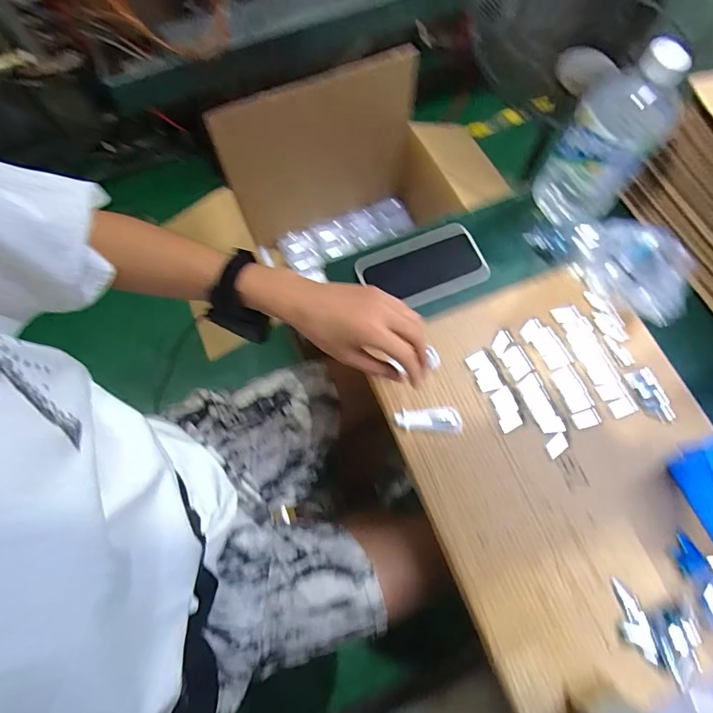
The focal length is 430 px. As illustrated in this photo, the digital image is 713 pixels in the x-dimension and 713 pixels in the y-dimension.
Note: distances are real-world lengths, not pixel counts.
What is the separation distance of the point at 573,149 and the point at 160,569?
2.056ft

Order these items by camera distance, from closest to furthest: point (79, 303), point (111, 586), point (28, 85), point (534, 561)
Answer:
point (111, 586), point (79, 303), point (534, 561), point (28, 85)

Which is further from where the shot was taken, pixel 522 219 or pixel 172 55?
pixel 172 55

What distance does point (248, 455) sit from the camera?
63.6 centimetres

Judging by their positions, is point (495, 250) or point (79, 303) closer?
point (79, 303)

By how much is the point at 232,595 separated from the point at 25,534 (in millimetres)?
353

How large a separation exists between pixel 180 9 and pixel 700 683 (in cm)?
174.9

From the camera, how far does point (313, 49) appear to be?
1.18 metres

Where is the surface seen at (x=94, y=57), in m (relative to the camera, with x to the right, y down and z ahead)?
(-0.718, -0.818, 1.189)

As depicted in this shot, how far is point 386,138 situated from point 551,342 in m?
0.58

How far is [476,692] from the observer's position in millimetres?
859

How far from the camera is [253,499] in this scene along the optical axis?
2.043 feet

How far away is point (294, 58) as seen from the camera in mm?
1152

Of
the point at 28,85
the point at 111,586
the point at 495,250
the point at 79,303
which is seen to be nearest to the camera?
the point at 111,586

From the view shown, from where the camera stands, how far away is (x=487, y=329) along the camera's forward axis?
0.56 meters

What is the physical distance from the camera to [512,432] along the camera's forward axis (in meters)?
0.53

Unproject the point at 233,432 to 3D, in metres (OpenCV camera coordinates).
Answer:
(-0.181, 0.111, 0.636)

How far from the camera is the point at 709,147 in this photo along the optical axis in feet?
1.57

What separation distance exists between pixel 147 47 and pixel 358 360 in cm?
120.2

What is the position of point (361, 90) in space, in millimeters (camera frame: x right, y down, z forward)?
(9, -481, 785)

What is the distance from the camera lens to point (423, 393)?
0.54 metres

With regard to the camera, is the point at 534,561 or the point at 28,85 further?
the point at 28,85

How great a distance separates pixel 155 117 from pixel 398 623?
1628mm
